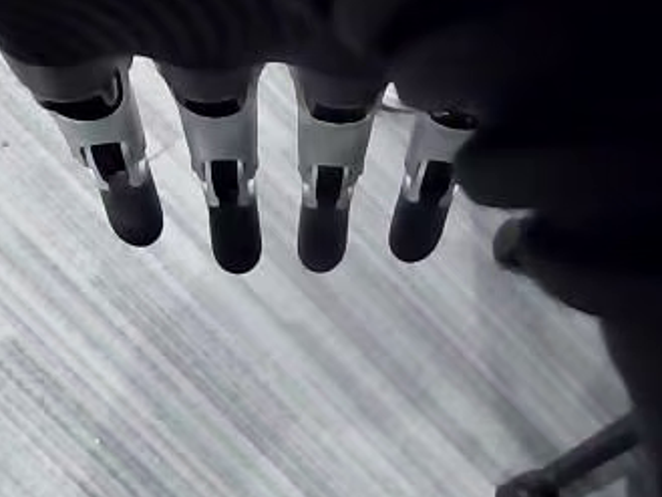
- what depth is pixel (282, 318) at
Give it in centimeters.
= 66.5
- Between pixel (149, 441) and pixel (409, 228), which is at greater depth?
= pixel (149, 441)
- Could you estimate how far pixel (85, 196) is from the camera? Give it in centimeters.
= 64.6
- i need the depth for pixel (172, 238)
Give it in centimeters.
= 65.8
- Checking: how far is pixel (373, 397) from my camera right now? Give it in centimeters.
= 66.4
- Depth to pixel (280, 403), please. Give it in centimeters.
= 62.7
